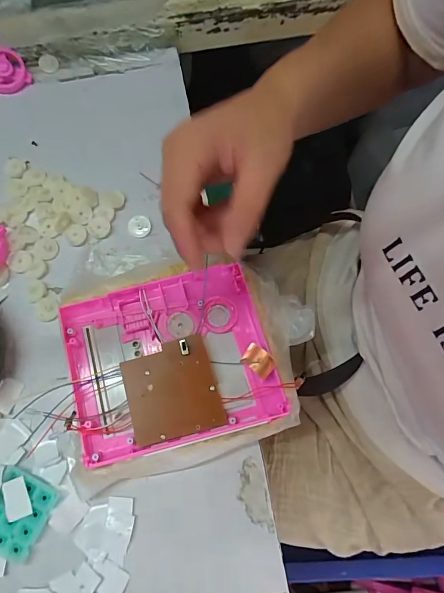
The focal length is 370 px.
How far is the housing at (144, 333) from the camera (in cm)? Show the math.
Opposite edges: (72, 388), (265, 338)
Physical size ~ 16.7 cm
Size in pixels = sqrt((265 - 72)**2 + (388 - 338)**2) = 199 px
Depth = focal length * physical size / size in pixels = 370 * 16.7 / 199 = 31.1 cm
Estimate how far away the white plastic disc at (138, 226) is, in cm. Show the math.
Opposite edges: (127, 226), (151, 226)
Physical size ~ 2.5 cm
Size in pixels = 151 - 127 = 24 px
Depth = focal length * physical size / size in pixels = 370 * 2.5 / 24 = 38.5 cm
